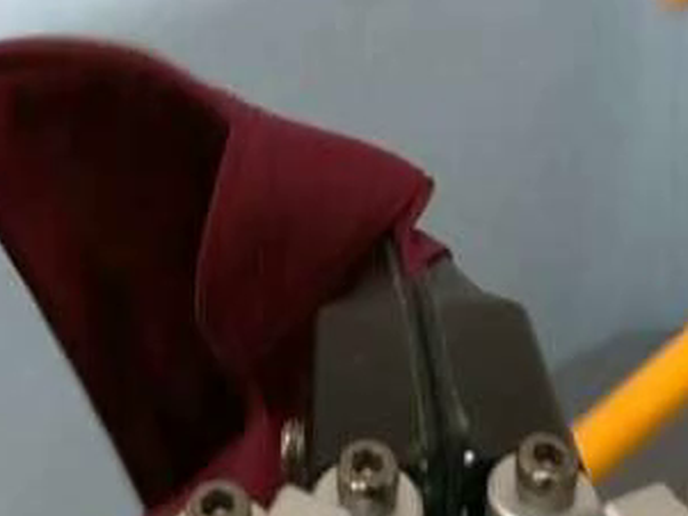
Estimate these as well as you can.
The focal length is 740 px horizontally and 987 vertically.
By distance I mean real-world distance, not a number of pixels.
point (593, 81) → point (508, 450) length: 60 centimetres
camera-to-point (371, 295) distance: 12 centimetres
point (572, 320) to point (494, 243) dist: 12 centimetres
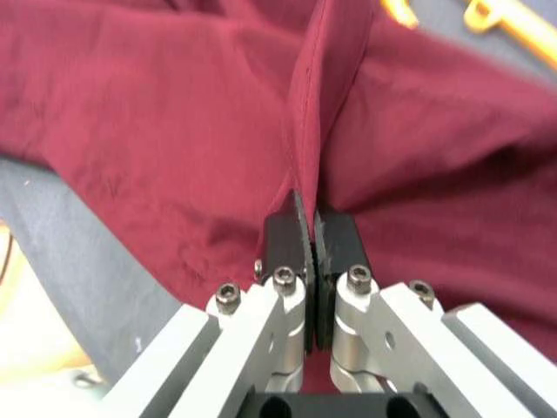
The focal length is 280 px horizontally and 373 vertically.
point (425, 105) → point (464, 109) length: 2 centimetres
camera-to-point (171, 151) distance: 21 centimetres
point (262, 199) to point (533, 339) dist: 17 centimetres
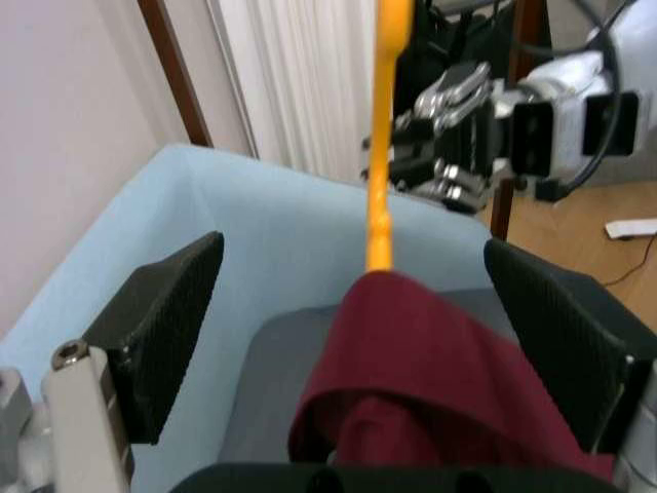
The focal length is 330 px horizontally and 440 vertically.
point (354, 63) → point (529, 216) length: 90 centimetres
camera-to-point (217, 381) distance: 71 centimetres
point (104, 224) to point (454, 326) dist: 60 centimetres
